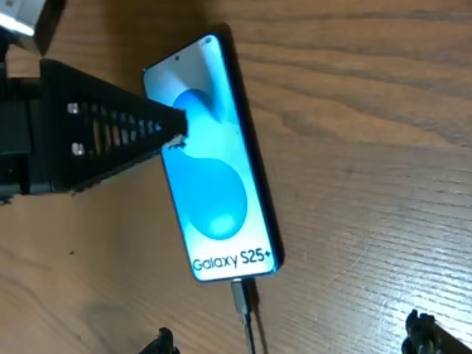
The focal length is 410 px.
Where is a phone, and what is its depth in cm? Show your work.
Position in the image: (213, 167)
Edges: (185, 47), (239, 277)
Span in the image = √((239 − 185)² + (277 − 47)²) = 236 px
Real span ≈ 15.5 cm
Distance from the camera = focal length × real span / span in the image = 410 × 15.5 / 236 = 26.9 cm
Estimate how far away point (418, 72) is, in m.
0.193
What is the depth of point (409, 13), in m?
0.191
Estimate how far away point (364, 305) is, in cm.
23.3
